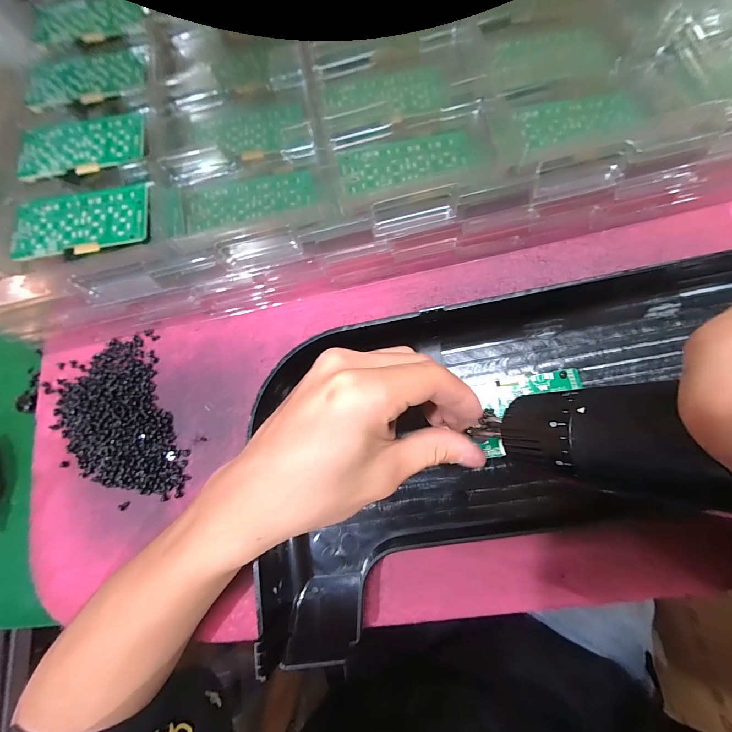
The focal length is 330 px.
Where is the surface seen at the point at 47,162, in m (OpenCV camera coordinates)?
(-0.238, -0.152, 0.249)

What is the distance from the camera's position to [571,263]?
0.248 metres

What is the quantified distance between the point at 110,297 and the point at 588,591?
0.363 metres

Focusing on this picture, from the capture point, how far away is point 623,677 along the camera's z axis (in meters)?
0.343

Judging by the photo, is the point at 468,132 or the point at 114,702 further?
the point at 468,132

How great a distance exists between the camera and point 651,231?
0.242 meters

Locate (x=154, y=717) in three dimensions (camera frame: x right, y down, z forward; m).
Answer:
(-0.134, 0.223, 0.211)

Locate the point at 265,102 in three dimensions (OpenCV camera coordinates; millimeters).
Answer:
(-82, -215, 272)

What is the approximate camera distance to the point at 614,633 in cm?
35.7

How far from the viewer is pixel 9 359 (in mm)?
288

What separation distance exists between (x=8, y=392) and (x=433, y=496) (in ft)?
1.189

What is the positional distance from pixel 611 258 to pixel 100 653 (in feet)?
1.294

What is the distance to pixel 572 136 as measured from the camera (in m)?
0.229

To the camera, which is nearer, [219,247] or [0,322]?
[219,247]

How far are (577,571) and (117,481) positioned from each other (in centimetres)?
31.7

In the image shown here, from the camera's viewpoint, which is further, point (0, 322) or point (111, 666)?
point (0, 322)

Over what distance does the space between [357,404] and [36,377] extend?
317 mm

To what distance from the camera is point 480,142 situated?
0.789 feet

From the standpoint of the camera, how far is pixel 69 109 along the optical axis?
10.27 inches

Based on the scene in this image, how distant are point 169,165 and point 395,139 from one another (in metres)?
0.165

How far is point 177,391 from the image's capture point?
0.857ft
